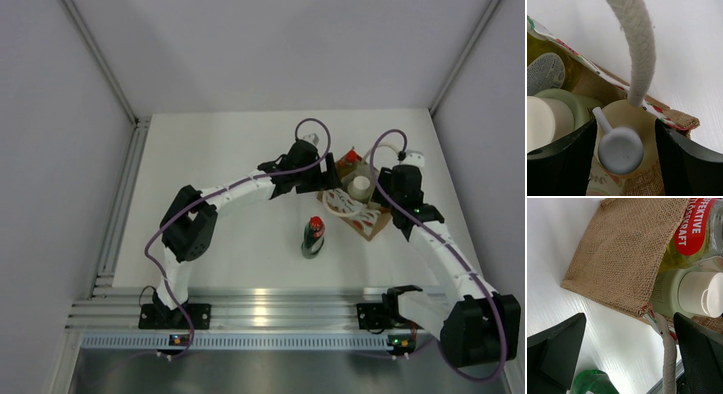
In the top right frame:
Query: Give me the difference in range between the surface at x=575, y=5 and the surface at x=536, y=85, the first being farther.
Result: by 0.098 m
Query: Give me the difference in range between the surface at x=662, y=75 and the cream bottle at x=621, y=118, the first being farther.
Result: by 0.109 m
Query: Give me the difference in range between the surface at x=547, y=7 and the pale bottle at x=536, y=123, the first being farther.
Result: by 0.171 m
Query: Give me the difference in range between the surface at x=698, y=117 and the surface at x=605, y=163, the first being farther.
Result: by 0.152 m
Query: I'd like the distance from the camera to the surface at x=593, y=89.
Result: About 0.280 m.
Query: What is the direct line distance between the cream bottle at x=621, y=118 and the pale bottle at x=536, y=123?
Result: Estimated: 0.076 m.
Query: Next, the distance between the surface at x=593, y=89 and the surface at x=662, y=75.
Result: About 0.121 m.
